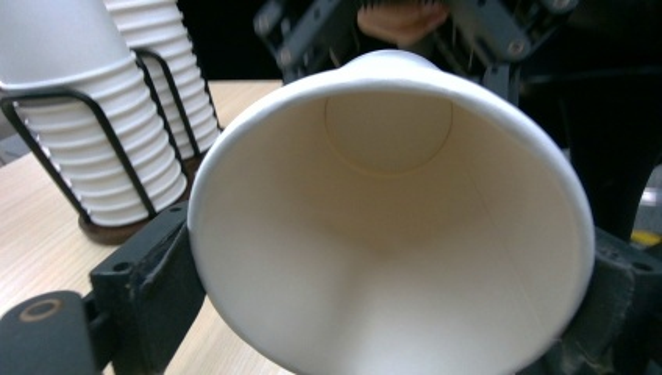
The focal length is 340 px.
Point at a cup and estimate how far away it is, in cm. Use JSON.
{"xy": [389, 221], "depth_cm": 11.4}
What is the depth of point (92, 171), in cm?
25.3
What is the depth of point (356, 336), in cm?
9.0
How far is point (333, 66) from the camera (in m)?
0.159
